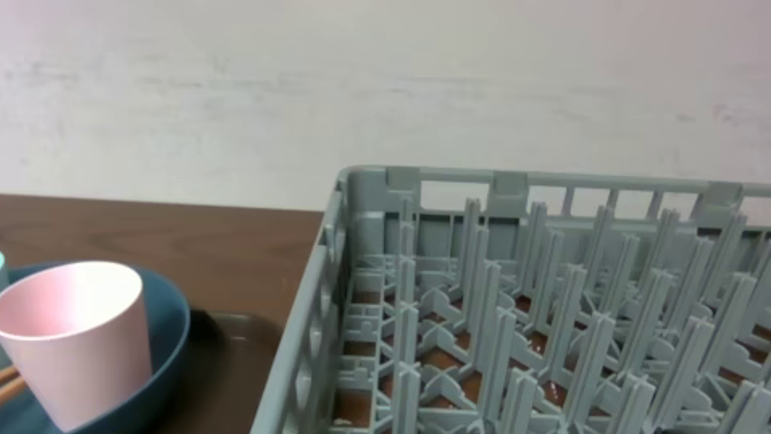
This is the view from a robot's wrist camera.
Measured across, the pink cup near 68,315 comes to 7 centimeters.
